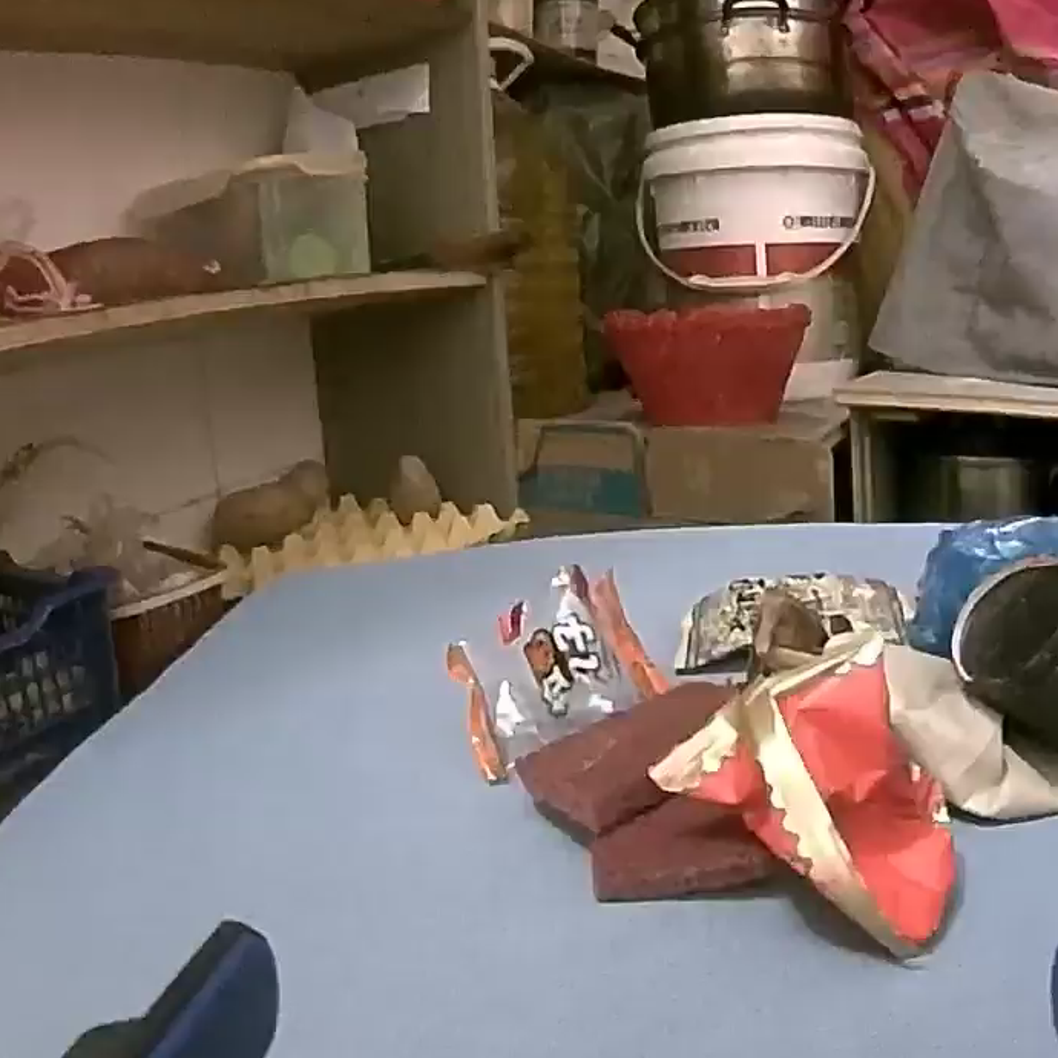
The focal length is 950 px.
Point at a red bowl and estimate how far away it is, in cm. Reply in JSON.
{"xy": [701, 359], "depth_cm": 96.2}
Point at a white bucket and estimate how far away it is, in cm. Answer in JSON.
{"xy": [755, 198], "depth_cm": 107.2}
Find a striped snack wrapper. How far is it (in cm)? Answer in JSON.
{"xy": [557, 667], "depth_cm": 37.3}
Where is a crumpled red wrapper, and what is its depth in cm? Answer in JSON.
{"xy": [842, 791], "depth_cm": 25.9}
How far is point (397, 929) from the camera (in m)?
0.285
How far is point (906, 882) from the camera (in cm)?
26.4
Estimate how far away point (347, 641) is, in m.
0.534
